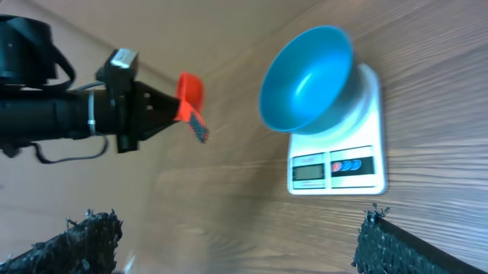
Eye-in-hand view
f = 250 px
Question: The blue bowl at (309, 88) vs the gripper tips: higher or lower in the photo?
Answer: Higher

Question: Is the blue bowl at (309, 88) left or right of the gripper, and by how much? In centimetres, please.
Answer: 11.4 right

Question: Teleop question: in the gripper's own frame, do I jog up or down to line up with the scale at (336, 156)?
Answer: down

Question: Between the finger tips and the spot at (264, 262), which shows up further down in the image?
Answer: The spot at (264, 262)

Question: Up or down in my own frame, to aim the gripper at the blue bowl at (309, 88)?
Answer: down

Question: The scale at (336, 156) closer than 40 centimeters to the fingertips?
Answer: Yep

